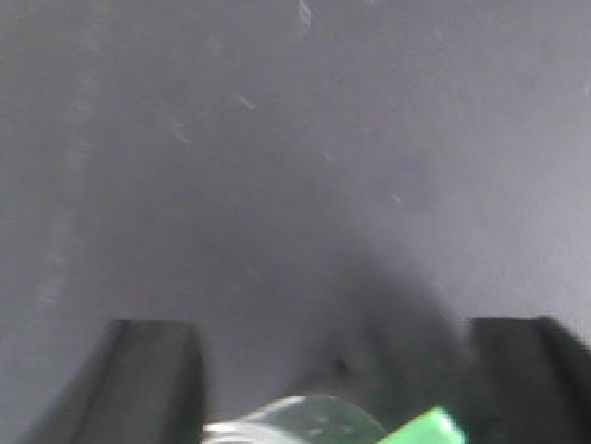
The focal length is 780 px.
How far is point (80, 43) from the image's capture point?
0.721 ft

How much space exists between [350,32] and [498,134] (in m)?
0.046

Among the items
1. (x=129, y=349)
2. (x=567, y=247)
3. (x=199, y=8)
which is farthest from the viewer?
(x=199, y=8)

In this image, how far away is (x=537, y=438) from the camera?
0.087 metres

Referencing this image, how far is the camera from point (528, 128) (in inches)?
7.24

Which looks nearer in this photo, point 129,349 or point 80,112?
point 129,349

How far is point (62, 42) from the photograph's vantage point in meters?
0.222

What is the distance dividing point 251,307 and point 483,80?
0.267 ft

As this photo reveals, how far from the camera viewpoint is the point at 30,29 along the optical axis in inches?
8.85

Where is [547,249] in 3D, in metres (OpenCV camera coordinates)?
(0.059, 0.006, 0.182)

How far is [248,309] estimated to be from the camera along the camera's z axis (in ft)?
0.665

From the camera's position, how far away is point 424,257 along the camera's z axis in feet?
0.626

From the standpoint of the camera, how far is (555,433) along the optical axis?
0.087m

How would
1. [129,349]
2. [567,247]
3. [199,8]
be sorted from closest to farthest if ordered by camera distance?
[129,349] → [567,247] → [199,8]

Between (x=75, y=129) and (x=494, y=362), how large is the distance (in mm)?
153

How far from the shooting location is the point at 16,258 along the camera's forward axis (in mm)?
221

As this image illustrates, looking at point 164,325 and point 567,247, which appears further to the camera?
point 567,247

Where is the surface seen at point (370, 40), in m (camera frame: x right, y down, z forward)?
(0.019, -0.046, 0.196)

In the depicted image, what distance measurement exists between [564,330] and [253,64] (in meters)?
0.122

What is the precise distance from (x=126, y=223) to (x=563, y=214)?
112mm

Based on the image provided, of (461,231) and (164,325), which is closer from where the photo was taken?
(164,325)

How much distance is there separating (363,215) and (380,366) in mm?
37

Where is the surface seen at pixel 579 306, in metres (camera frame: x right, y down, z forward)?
(0.065, 0.019, 0.180)
